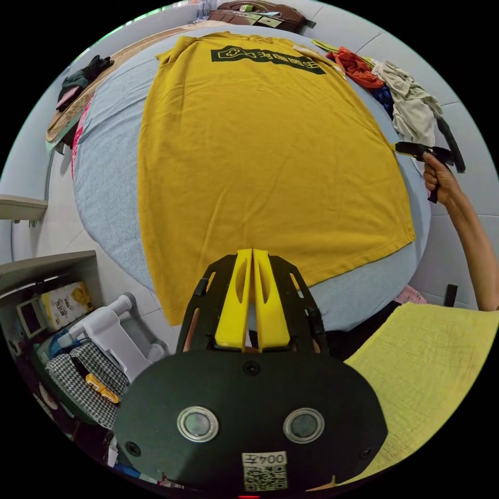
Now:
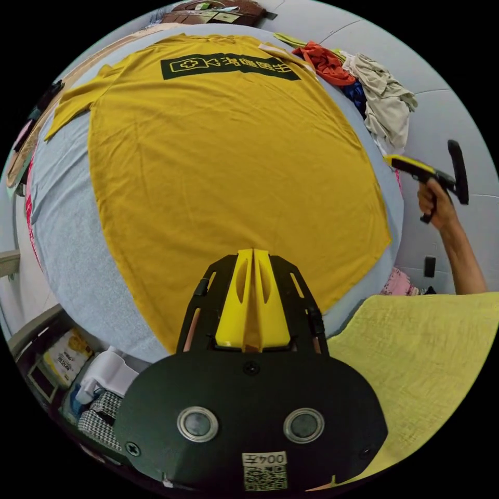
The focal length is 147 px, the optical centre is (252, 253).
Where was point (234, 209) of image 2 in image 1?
[250, 146]
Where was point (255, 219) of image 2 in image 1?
[267, 157]
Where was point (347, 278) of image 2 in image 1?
[361, 252]
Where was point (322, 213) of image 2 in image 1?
[336, 174]
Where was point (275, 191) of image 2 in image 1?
[289, 142]
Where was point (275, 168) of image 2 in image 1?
[292, 128]
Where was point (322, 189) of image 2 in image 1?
[337, 155]
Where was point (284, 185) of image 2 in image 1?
[298, 141]
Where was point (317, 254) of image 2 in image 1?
[327, 208]
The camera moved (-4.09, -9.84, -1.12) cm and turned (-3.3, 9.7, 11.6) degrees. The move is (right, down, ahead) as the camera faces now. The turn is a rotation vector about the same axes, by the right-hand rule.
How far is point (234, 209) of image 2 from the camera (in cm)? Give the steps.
In image 1: (250, 146)
Lens distortion: too large to triangulate
Depth by eye ≈ 16.8 cm
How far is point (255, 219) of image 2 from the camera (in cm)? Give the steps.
In image 1: (267, 157)
Lens distortion: too large to triangulate
Depth by eye ≈ 17.8 cm
